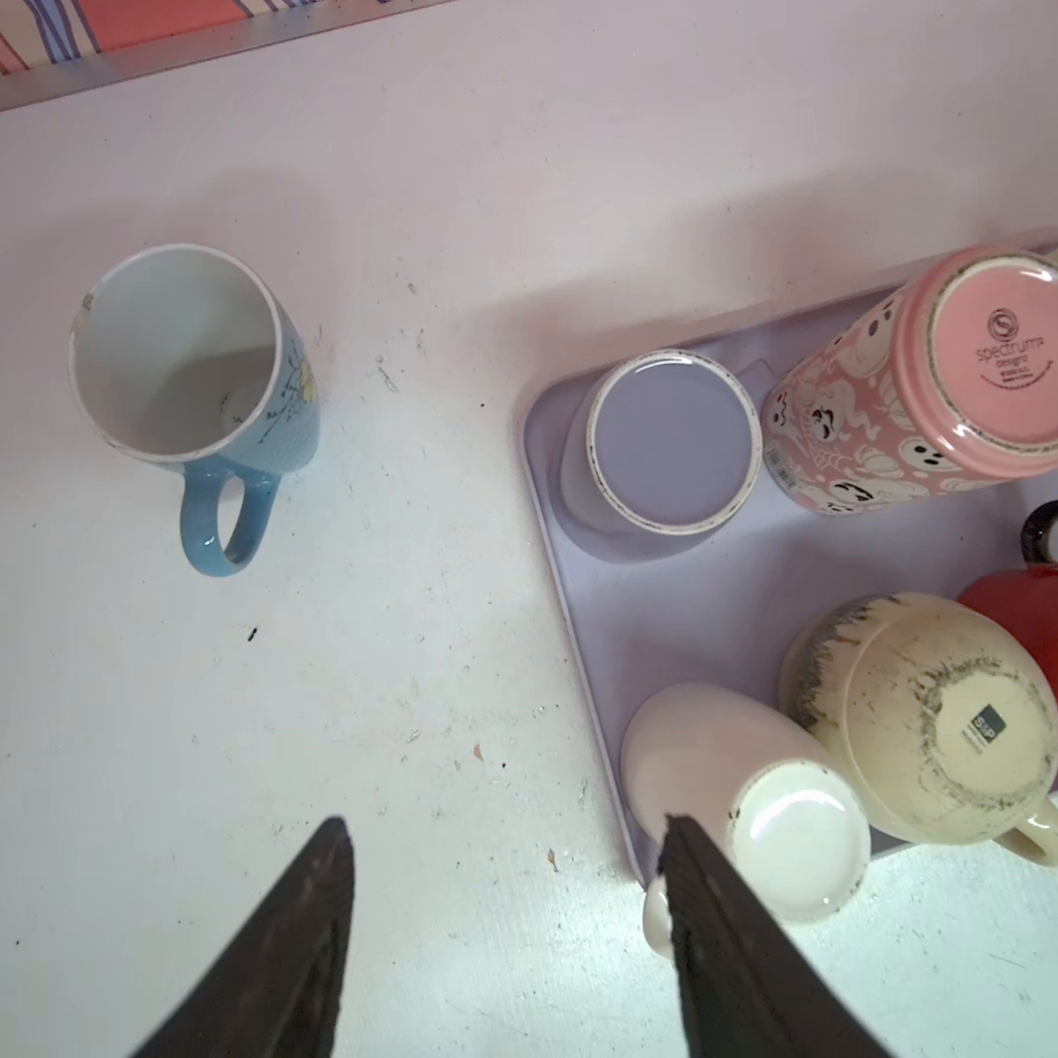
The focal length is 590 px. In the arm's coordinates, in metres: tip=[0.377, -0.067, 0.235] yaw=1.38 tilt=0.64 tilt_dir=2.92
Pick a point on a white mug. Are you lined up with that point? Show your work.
White mug: pixel (716, 762)
Spot straight below the gripper: (490, 700)
Offset right in the image ≈ 0.087 m
Offset up in the image ≈ -0.014 m
Image right, in the arm's axes = (cos(yaw), sin(yaw)) = (cos(1.38), sin(1.38)) = (0.190, 0.982)
Image up, in the arm's axes = (-sin(yaw), cos(yaw)) = (-0.982, 0.190)
Move = offset right · image right + offset up · image up = 0.087 · (0.190, 0.982) + (-0.014) · (-0.982, 0.190) = (0.030, 0.083) m
Goal = tip + move = (0.377, -0.067) + (0.030, 0.083) = (0.407, 0.016) m
Distance to move = √(0.030² + 0.083²) = 0.088 m
Lined up (within 0.02 m)? 0.088 ≥ 0.02, so no
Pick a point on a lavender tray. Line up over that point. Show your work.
Lavender tray: pixel (698, 614)
Spot straight below the gripper: (490, 700)
Offset right in the image ≈ 0.113 m
Offset up in the image ≈ 0.041 m
Image right, in the arm's axes = (cos(yaw), sin(yaw)) = (cos(1.38), sin(1.38)) = (0.190, 0.982)
Image up, in the arm's axes = (-sin(yaw), cos(yaw)) = (-0.982, 0.190)
Move = offset right · image right + offset up · image up = 0.113 · (0.190, 0.982) + 0.041 · (-0.982, 0.190) = (-0.019, 0.119) m
Goal = tip + move = (0.377, -0.067) + (-0.019, 0.119) = (0.358, 0.052) m
Distance to move = √((-0.019)² + 0.119²) = 0.121 m
Already lined up (within 0.02 m)? 0.121 ≥ 0.02, so no
